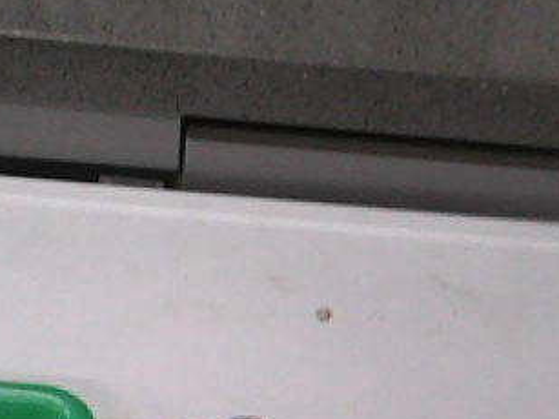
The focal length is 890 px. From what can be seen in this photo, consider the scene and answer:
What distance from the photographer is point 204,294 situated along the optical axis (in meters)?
0.48

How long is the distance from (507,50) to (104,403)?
291 mm

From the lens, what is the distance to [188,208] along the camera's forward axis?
0.53 m

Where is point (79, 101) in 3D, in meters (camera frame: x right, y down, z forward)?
(-0.111, -0.060, 0.495)

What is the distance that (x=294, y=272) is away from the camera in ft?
1.64

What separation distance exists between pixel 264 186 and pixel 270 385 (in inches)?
6.08

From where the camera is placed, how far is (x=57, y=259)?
1.589 ft

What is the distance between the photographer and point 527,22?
1.778 feet

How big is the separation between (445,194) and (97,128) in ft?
0.70

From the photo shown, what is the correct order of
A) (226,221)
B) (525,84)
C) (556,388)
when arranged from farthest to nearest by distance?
(226,221) > (525,84) > (556,388)

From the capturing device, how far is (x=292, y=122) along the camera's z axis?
50.3cm

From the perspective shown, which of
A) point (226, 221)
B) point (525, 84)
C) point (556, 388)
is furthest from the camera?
point (226, 221)

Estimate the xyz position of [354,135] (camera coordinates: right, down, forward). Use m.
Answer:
(0.043, -0.043, 0.529)

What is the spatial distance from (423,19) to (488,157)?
0.293 ft

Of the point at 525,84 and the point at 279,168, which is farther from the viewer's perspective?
the point at 279,168

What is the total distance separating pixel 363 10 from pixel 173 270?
0.622 ft

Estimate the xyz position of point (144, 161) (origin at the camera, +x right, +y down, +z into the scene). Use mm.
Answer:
(-82, -29, 541)

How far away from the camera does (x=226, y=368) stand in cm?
43.9

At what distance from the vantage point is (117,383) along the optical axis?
0.42 meters

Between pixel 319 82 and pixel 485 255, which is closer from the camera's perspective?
pixel 319 82

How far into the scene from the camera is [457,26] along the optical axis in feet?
1.74

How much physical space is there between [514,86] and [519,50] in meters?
0.03
